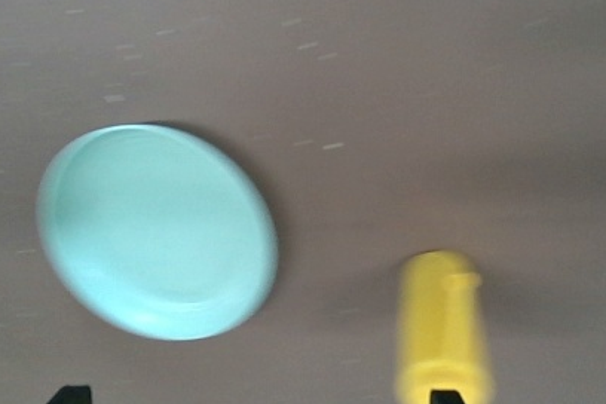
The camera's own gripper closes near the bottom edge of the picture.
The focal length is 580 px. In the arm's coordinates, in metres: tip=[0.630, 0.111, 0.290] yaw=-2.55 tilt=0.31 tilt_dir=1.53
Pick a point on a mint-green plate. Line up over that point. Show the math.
Mint-green plate: at (158, 233)
Going straight down, the gripper lands at: (359, 134)
Gap right in the image ~ -0.170 m
Gap up in the image ~ -0.094 m
Image right, in the arm's axes = (cos(yaw), sin(yaw)) = (cos(-2.55), sin(-2.55)) = (-0.830, -0.558)
Image up, in the arm's axes = (-sin(yaw), cos(yaw)) = (0.558, -0.830)
Move = gap right * image right + gap up * image up = -0.170 * (-0.830, -0.558) + (-0.094) * (0.558, -0.830) = (0.089, 0.173) m
Target = tip + move = (0.630, 0.111) + (0.089, 0.173) = (0.719, 0.284) m
Distance to move = sqrt(0.089**2 + 0.173**2) = 0.195 m
Already lined up (within 0.02 m)? 0.195 >= 0.02, so no
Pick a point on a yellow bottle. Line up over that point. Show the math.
Yellow bottle: at (441, 339)
Going straight down, the gripper lands at: (359, 134)
Gap right in the image ~ 0.063 m
Gap up in the image ~ -0.098 m
Image right, in the arm's axes = (cos(yaw), sin(yaw)) = (cos(-2.55), sin(-2.55)) = (-0.830, -0.558)
Image up, in the arm's axes = (-sin(yaw), cos(yaw)) = (0.558, -0.830)
Move = gap right * image right + gap up * image up = 0.063 * (-0.830, -0.558) + (-0.098) * (0.558, -0.830) = (-0.107, 0.046) m
Target = tip + move = (0.630, 0.111) + (-0.107, 0.046) = (0.523, 0.157) m
Distance to move = sqrt((-0.107)**2 + 0.046**2) = 0.116 m
Already lined up (within 0.02 m)? 0.116 >= 0.02, so no
